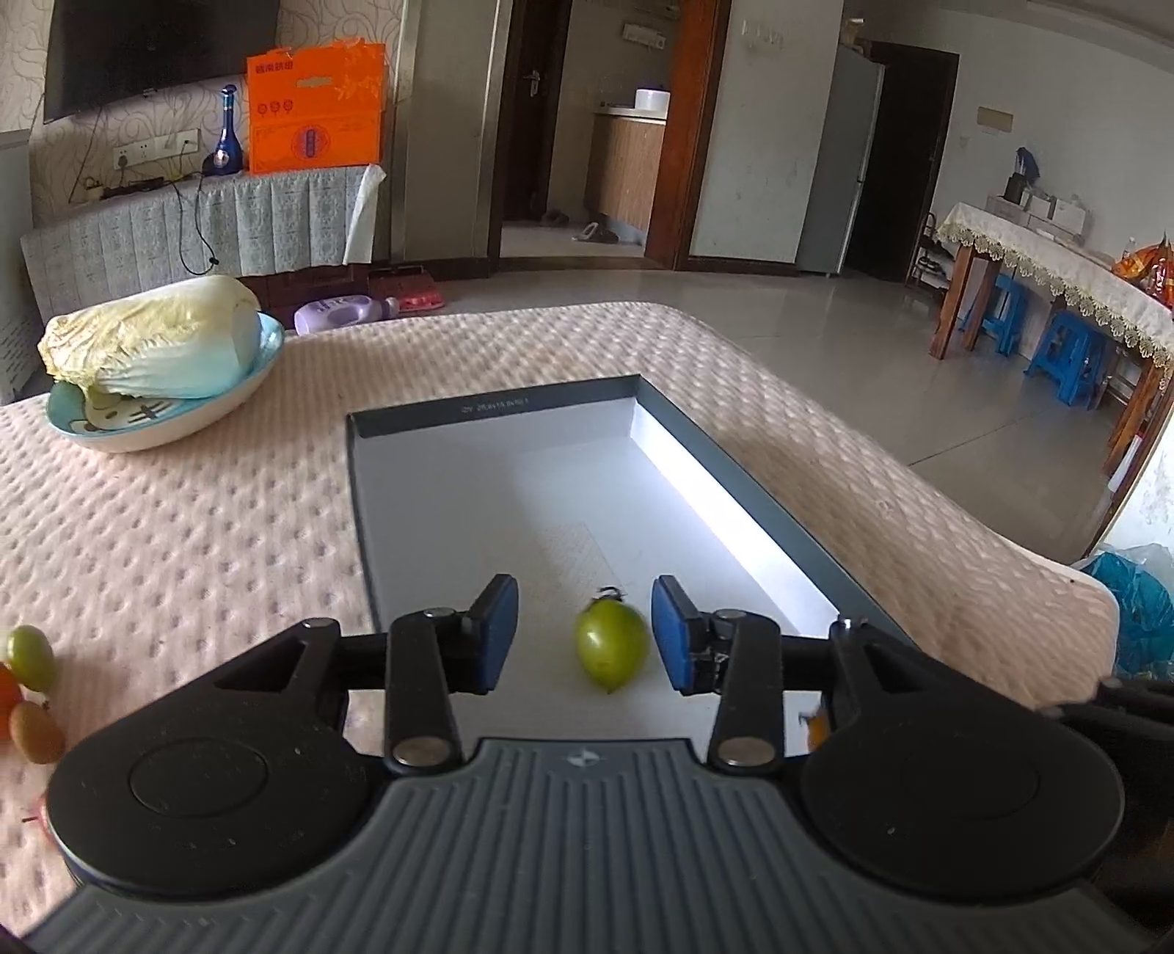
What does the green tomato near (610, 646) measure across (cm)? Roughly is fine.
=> 3 cm.
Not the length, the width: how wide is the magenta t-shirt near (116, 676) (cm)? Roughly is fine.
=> Not visible.
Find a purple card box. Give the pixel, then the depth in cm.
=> Can't see any purple card box.
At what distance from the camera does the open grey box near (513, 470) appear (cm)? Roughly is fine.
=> 29 cm.
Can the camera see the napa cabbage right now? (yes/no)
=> Yes.
